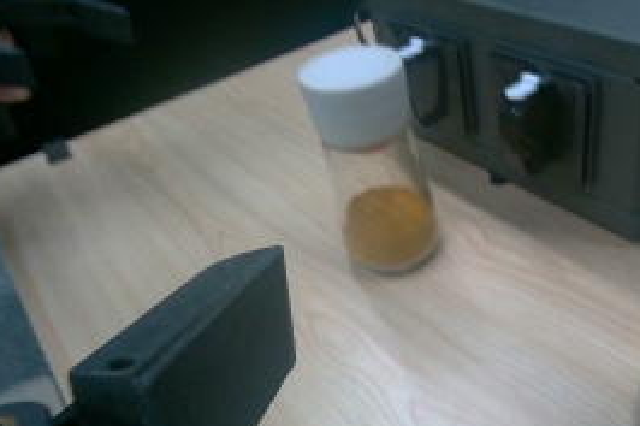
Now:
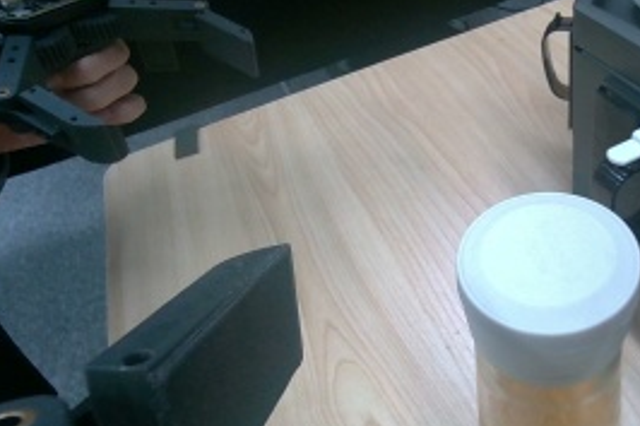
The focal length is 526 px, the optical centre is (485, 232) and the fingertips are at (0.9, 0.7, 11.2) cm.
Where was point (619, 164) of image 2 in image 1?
[404, 59]
